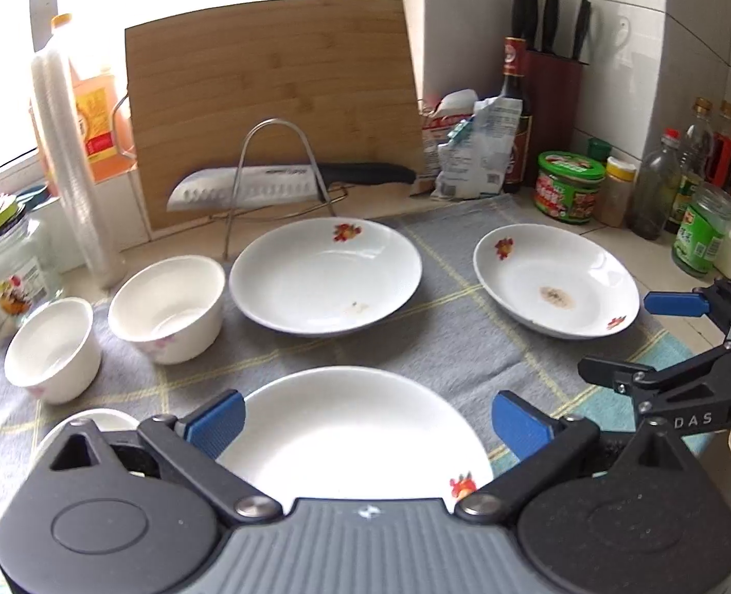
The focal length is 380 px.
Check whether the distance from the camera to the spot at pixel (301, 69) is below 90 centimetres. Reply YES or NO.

YES

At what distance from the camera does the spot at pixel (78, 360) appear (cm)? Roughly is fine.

Roughly 25 centimetres.

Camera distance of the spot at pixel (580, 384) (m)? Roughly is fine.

0.28 metres or so.

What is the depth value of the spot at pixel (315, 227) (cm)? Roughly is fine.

Approximately 42 centimetres.

